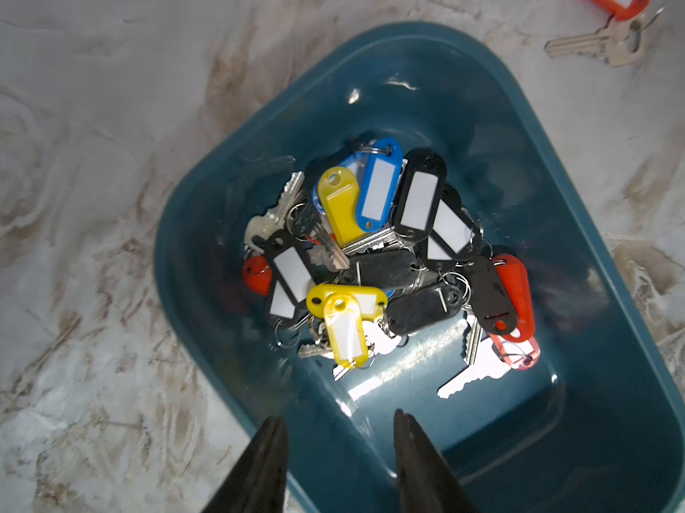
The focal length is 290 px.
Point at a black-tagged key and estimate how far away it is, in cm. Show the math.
Pixel: (431, 305)
Opposite edges: (388, 321), (461, 292)
Span in pixels = √((461 - 388)² + (321 - 292)²) = 79 px
Actual span ≈ 4.8 cm
Distance from the camera = focal length · actual span / span in pixels = 290 · 4.8 / 79 = 17.6 cm
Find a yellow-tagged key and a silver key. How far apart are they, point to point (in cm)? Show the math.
Yellow-tagged key: at (340, 191), depth ≈ 15.7 cm
Silver key: at (263, 225), depth ≈ 17.5 cm
Gap in the image plane ≈ 4.9 cm
Depth gap = 17.5 - 15.7 = 1.8 cm
Distance = √(gap in the image plane² + depth gap²) = √(4.9² + 1.8²) = 5.2 cm
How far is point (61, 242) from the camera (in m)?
0.186
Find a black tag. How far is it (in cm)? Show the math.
Pixel: (491, 303)
Opposite edges: (472, 264), (506, 334)
Span in pixels = √((506 - 472)² + (334 - 264)²) = 78 px
Actual span ≈ 4.4 cm
Distance from the camera = focal length · actual span / span in pixels = 290 · 4.4 / 78 = 16.4 cm
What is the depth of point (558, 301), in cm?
15.1
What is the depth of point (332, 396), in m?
0.194
